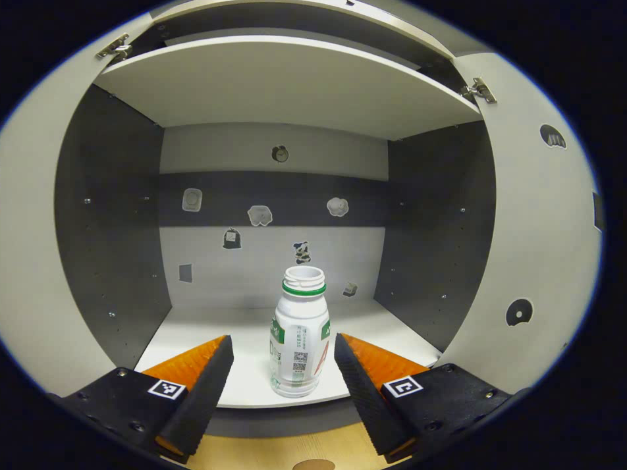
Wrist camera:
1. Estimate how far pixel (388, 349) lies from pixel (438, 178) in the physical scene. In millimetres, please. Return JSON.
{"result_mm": 345}
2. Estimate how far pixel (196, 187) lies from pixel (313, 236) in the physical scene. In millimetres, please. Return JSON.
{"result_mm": 259}
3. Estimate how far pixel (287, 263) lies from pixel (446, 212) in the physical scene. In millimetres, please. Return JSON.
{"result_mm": 324}
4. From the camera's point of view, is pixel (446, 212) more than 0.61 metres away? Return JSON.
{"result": false}
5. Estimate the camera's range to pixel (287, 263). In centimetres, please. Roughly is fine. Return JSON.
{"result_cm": 43}
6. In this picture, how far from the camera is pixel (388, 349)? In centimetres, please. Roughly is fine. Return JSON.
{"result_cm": 31}
